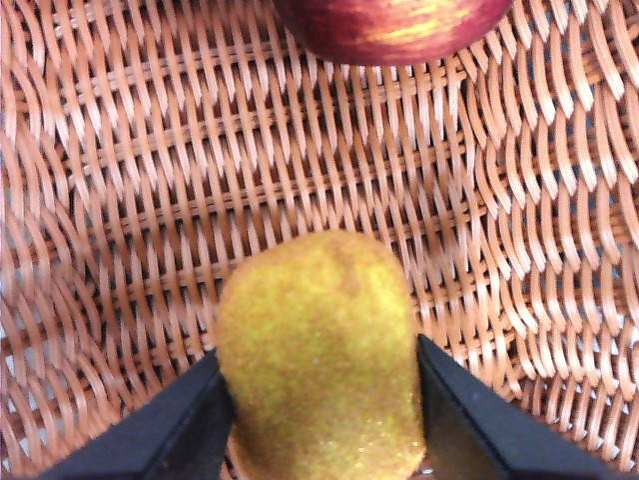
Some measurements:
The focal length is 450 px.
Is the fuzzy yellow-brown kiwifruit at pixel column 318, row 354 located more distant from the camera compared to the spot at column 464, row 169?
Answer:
no
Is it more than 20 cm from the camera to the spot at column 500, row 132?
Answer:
no
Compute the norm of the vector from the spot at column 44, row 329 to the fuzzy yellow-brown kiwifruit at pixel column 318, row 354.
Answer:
About 8.9 cm, straight-line.
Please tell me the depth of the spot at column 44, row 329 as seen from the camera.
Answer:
13.3 cm or so.
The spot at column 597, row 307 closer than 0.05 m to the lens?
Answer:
no
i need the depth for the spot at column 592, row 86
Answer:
It's roughly 11.4 cm from the lens.
